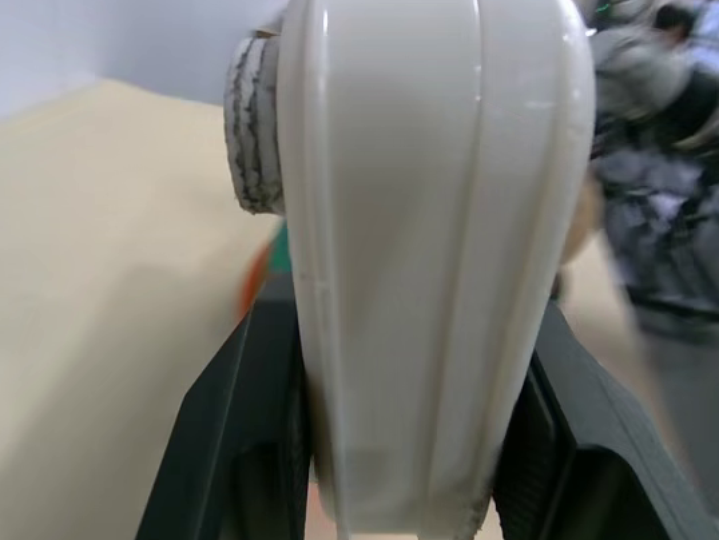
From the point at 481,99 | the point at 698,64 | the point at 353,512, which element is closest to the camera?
the point at 481,99

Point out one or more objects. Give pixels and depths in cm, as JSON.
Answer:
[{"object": "person", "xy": [674, 75], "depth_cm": 32.6}]

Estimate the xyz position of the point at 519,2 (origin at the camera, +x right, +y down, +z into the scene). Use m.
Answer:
(0.017, -0.028, 0.054)

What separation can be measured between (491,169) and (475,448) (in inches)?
1.34

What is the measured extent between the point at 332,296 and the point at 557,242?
0.080 ft

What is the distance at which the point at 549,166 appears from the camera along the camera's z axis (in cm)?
5.3

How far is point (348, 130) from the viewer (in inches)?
2.07

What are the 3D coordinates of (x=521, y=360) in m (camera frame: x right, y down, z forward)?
(0.018, 0.010, 0.059)

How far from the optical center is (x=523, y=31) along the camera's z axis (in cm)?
5.3

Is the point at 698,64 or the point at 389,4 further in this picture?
the point at 698,64

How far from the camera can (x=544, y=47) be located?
0.052 meters

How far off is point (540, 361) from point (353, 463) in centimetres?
2.6

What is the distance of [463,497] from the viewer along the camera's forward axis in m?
0.070

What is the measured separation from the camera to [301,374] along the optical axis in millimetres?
65

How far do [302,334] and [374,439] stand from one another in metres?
0.016

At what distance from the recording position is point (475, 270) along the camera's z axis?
0.055 metres

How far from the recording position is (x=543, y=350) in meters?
0.065
